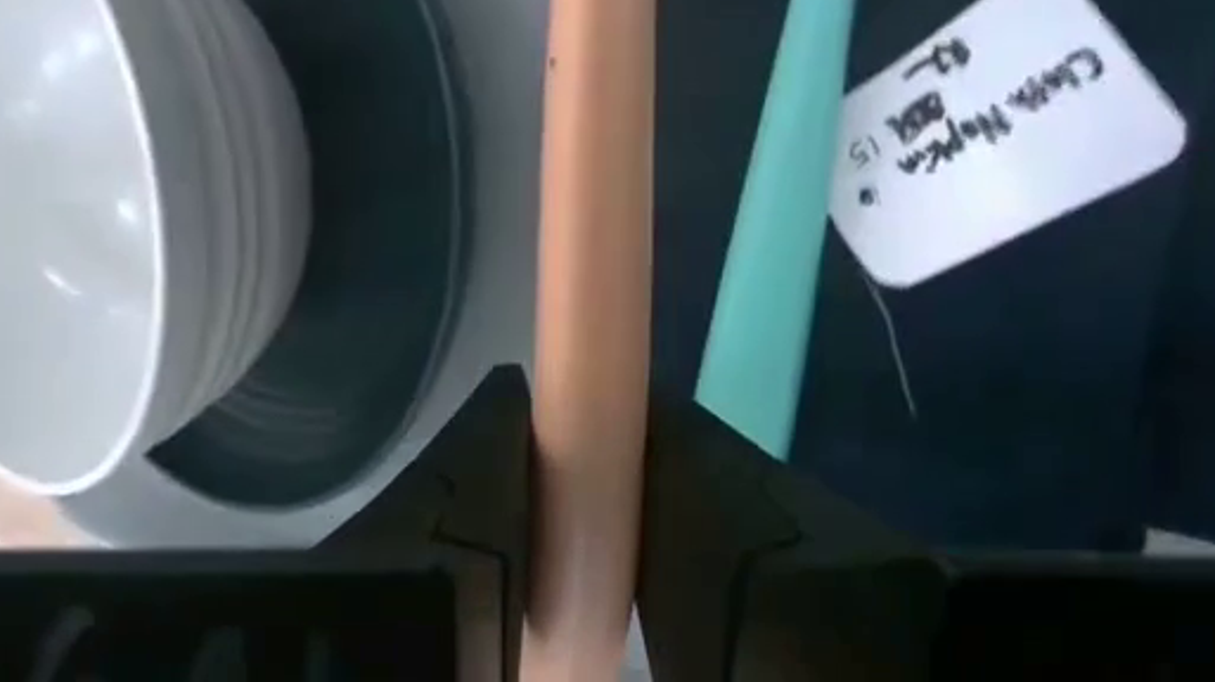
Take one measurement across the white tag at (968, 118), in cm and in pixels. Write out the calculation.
True size ≈ 3.5 cm
Edges: (916, 48), (1046, 223)
Size in the image = √((1046 − 916)² + (223 − 48)²) = 218 px
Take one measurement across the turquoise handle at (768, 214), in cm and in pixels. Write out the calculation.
True size ≈ 1.5 cm
Edges: (736, 209), (825, 224)
Size in the image = √((825 − 736)² + (224 − 209)²) = 90 px
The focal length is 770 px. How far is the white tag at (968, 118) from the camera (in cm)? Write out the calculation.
Distance = focal length × true size / size in the image = 770 × 3.5 / 218 = 12.4 cm
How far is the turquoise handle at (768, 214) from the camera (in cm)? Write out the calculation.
Distance = focal length × true size / size in the image = 770 × 1.5 / 90 = 12.8 cm
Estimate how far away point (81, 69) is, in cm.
23.0
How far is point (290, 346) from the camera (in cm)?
22.4
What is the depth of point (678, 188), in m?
0.155
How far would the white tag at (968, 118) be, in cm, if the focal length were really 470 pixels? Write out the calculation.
Distance = focal length × true size / size in the image = 470 × 3.5 / 218 = 7.5 cm
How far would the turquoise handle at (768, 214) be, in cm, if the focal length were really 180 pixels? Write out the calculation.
Distance = focal length × true size / size in the image = 180 × 1.5 / 90 = 3.0 cm
